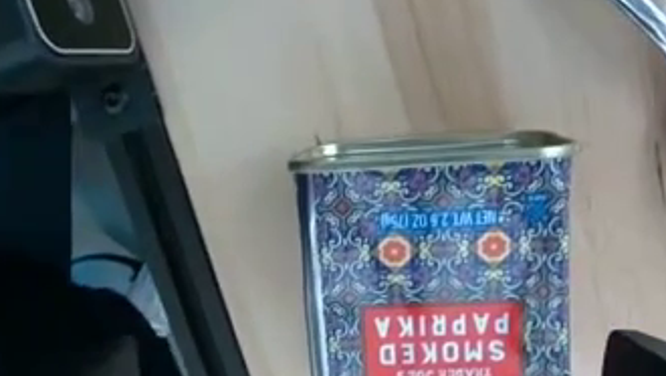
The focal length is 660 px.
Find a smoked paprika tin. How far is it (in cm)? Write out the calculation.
Pixel: (440, 304)
Opposite edges: (308, 315), (568, 299)
Span in the image = √((568 − 308)² + (315 − 299)²) = 260 px
Actual span ≈ 6.0 cm
Depth = focal length × actual span ÷ span in the image = 660 × 6.0 ÷ 260 = 15.2 cm
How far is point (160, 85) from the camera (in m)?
0.193
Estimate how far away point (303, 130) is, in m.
0.191
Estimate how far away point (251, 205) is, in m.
0.199
